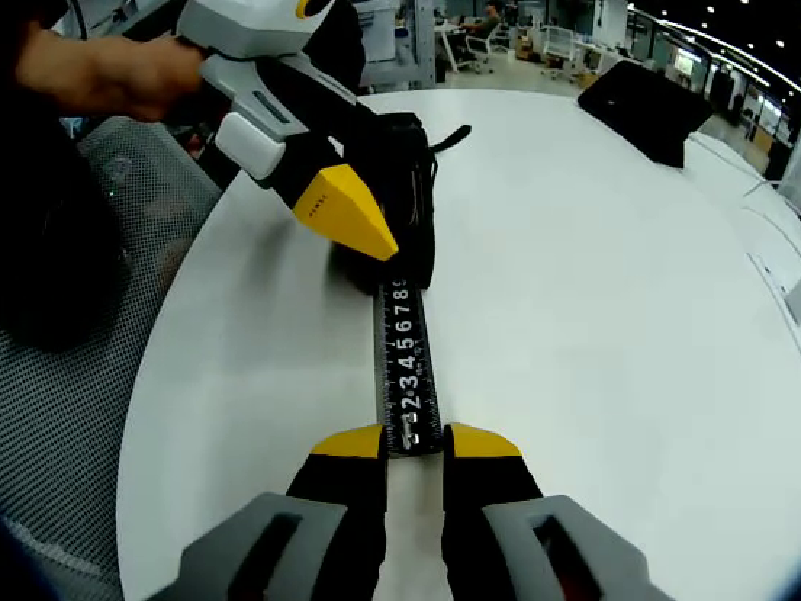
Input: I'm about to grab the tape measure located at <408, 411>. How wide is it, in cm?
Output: 2.2 cm.
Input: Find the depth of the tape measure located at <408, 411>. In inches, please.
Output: 4.5 in.
